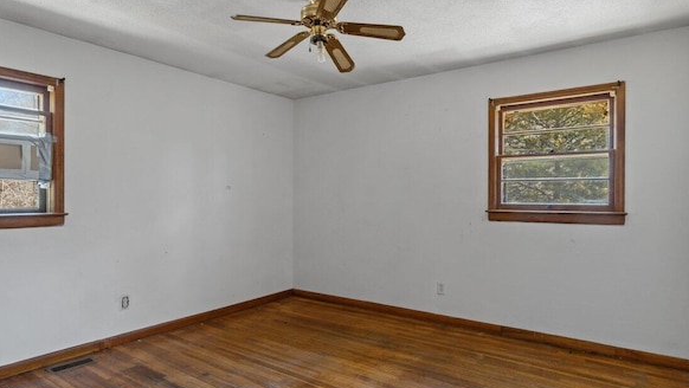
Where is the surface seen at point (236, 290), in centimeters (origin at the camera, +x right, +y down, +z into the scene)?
(-124, 110, 480)

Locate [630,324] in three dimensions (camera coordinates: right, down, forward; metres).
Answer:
(2.29, 1.05, 3.26)

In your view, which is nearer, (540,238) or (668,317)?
(668,317)

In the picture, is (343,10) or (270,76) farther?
(270,76)

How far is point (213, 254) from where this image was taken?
4579mm

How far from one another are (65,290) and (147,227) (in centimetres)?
83

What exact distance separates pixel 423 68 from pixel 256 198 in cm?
244

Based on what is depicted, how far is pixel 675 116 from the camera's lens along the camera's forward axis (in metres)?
3.11

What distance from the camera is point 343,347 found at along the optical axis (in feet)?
11.9

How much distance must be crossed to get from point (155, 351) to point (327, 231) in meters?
2.34

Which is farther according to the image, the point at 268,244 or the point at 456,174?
the point at 268,244

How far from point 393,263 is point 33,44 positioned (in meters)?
3.75

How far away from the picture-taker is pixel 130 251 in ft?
12.6

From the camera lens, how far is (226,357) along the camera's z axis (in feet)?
11.1

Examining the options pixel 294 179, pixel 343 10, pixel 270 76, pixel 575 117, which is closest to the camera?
pixel 343 10

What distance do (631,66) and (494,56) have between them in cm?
108

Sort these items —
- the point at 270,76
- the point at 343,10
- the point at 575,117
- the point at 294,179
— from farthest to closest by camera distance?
the point at 294,179 → the point at 270,76 → the point at 575,117 → the point at 343,10

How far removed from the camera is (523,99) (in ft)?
12.4

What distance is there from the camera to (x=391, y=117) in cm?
470

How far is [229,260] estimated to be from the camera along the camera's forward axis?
187 inches

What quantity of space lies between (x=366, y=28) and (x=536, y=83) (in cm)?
201

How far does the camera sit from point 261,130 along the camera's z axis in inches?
202

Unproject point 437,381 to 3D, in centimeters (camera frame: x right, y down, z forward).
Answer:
(66, 133, 291)
